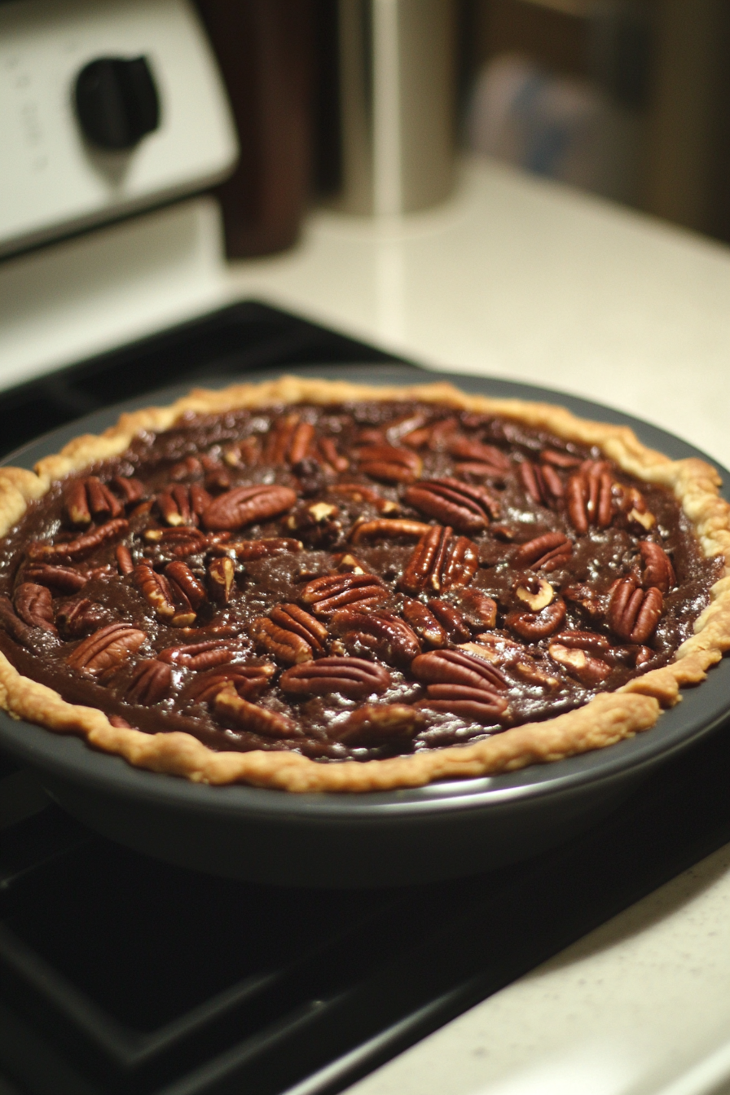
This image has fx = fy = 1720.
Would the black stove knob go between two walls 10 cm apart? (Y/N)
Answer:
Y
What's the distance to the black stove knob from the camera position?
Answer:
approximately 75.2 cm
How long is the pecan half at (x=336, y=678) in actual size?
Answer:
approximately 3.5 cm
